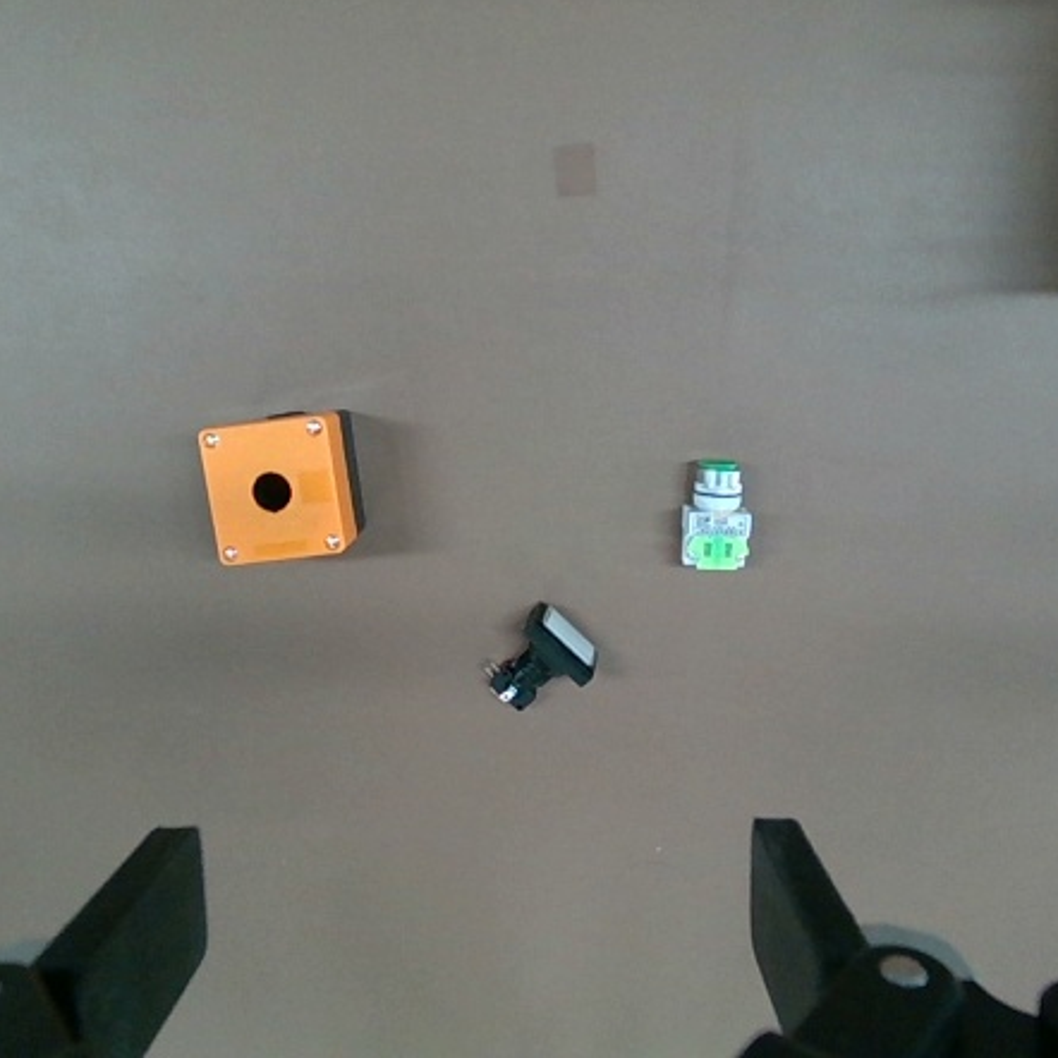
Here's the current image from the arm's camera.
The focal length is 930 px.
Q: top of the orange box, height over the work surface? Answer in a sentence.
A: Measured up from the work surface, the highest point of the orange box is at 6.3cm.
